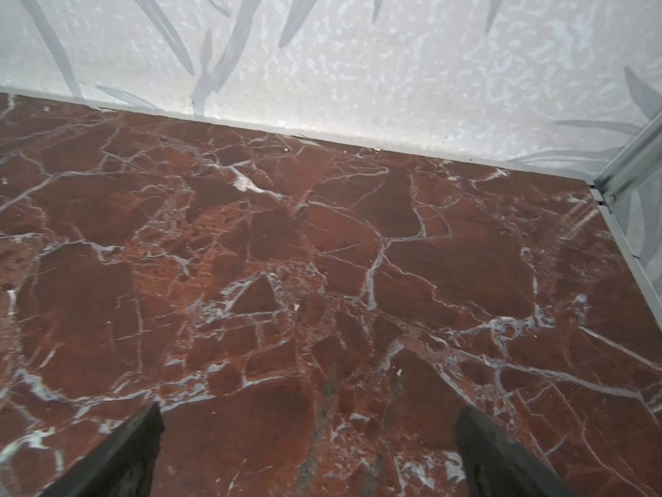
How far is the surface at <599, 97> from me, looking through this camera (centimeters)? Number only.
39.5

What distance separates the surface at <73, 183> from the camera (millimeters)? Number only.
329

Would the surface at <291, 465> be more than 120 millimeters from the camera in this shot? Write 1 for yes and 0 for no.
1

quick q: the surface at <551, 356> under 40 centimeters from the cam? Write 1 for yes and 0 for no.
1

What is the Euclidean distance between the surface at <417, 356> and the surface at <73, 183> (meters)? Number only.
0.418

